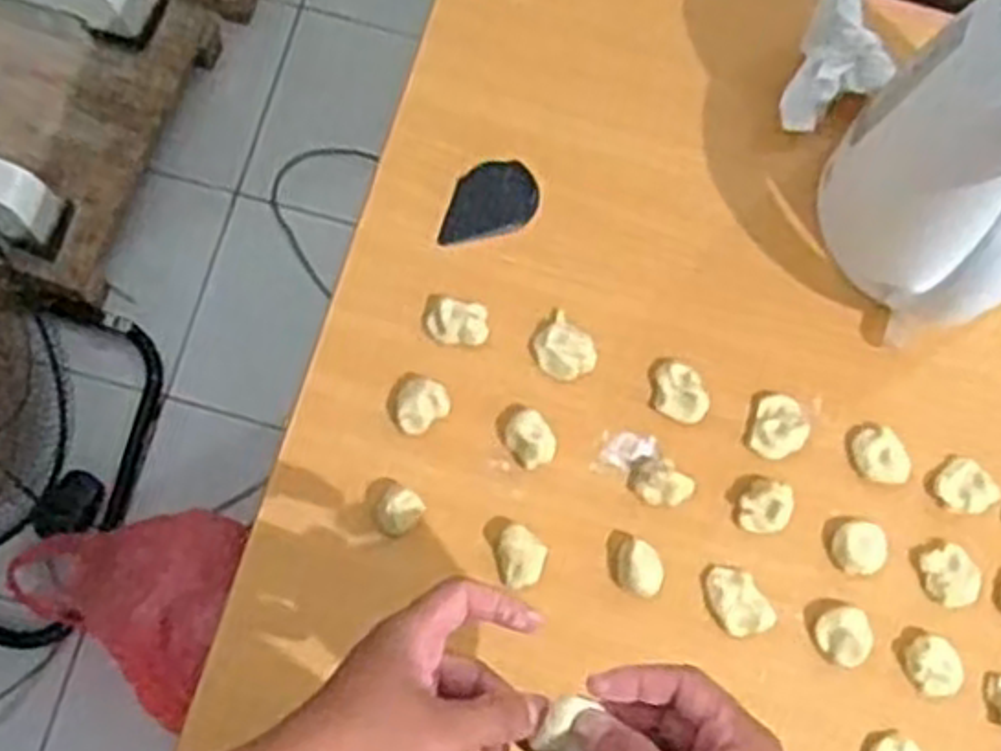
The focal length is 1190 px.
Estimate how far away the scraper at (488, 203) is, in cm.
80.5
